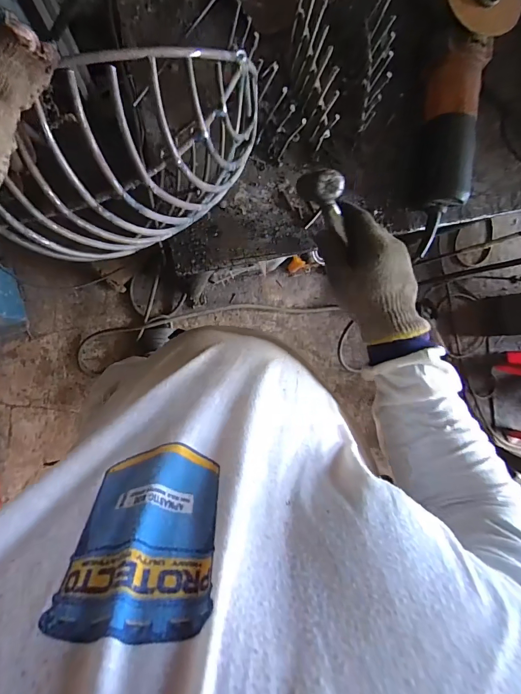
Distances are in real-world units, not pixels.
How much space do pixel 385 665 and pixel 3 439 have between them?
135.7 centimetres

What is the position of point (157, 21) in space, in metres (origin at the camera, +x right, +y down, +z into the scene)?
(-0.126, -0.399, 0.412)

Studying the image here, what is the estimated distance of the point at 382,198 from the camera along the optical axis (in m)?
0.485

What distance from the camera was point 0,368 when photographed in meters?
1.206

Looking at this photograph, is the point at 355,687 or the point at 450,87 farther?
the point at 450,87

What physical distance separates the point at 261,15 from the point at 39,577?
0.584 m

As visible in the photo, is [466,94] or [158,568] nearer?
[158,568]

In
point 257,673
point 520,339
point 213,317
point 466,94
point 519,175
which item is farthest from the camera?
point 520,339

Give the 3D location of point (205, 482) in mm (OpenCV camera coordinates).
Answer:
(-33, 76, 228)

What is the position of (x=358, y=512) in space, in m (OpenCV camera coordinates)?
(0.057, 0.095, 0.239)

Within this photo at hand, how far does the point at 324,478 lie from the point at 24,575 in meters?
0.181

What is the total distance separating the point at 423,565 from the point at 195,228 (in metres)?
0.369

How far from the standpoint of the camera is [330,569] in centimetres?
20.8

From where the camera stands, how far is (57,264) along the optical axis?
118.9 centimetres

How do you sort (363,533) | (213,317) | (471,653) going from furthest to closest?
(213,317), (363,533), (471,653)

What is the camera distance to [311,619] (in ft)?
0.614

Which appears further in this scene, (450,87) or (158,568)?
(450,87)

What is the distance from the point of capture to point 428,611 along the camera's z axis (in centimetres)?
19.7

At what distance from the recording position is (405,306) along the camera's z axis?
39.2 centimetres

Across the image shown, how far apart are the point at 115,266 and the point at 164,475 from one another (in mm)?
1055

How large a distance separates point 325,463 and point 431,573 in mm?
98

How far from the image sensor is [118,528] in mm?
191

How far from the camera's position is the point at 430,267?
4.743 feet
